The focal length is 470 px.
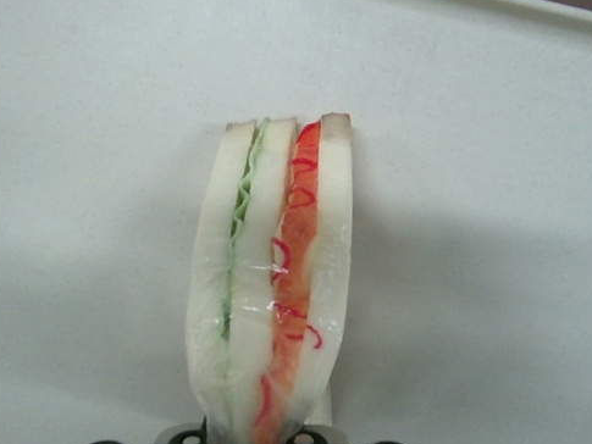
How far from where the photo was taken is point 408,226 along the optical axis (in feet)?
0.660

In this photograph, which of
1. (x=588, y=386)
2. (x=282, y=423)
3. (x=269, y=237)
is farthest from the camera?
(x=588, y=386)

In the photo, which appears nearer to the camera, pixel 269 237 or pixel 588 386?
pixel 269 237

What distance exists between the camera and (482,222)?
0.199 m

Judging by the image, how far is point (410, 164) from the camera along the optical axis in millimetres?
196

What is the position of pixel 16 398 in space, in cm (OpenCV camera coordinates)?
(-13.7, 8.6, 22.5)

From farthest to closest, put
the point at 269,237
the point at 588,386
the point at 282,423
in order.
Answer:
the point at 588,386, the point at 269,237, the point at 282,423

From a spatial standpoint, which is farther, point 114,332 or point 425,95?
point 114,332

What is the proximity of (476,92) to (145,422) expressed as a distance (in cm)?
21.1

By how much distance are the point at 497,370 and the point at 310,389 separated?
0.422ft

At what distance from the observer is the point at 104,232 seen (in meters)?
0.207

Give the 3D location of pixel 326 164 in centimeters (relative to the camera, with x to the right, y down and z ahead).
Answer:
(1.0, -1.9, 15.8)

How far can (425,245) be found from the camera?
0.202 meters

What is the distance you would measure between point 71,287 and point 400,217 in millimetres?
150

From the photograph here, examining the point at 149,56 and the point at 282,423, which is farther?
the point at 149,56

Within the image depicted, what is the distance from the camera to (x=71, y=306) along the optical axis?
0.704 feet

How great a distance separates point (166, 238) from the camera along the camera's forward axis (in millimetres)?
206

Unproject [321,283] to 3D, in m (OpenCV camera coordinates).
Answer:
(0.007, 0.017, 0.132)

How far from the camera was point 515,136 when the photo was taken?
7.57 inches

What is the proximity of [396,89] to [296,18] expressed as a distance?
47mm

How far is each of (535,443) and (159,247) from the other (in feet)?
0.653

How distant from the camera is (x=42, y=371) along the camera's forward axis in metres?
0.221
